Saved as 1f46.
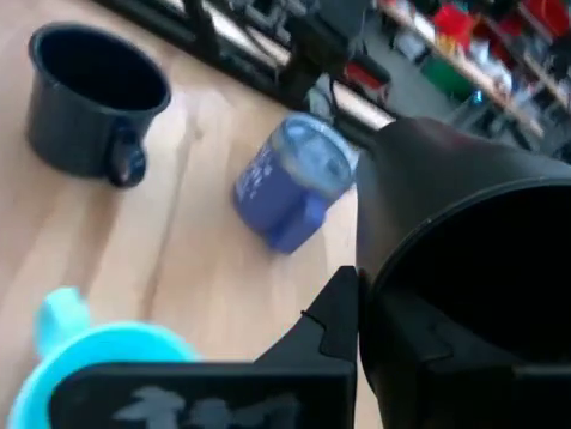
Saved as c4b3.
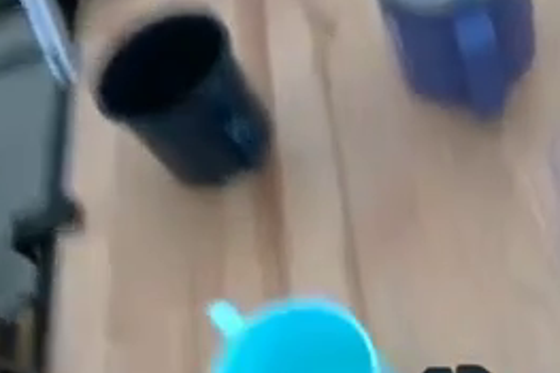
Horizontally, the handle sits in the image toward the right.
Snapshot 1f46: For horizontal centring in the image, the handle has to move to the right.
